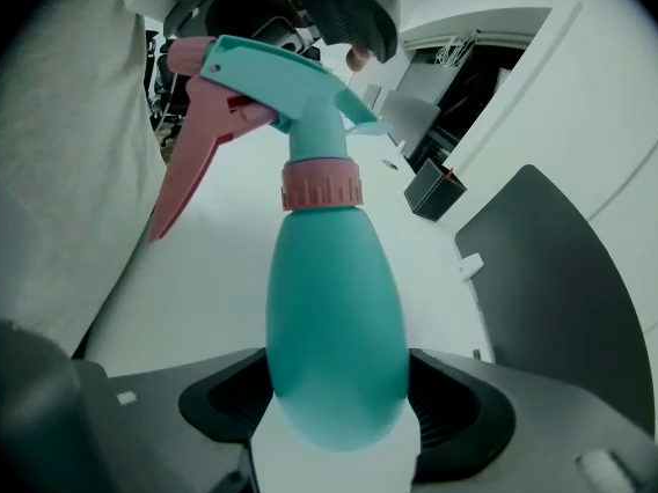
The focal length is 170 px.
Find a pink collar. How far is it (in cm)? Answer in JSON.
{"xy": [320, 184], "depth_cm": 6.7}
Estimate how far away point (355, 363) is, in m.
0.068
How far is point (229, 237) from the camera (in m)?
0.215
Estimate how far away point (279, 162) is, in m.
0.356
